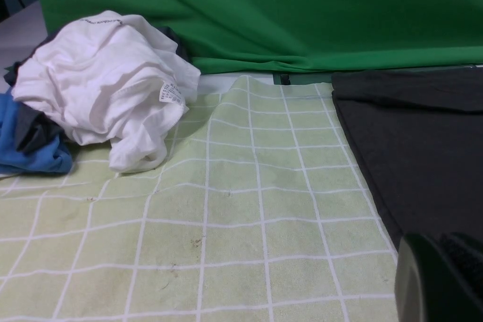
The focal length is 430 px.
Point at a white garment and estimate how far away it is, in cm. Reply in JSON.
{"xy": [93, 77], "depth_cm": 44.3}
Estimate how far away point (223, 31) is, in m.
0.62
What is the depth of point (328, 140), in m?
0.47
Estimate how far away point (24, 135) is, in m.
0.40
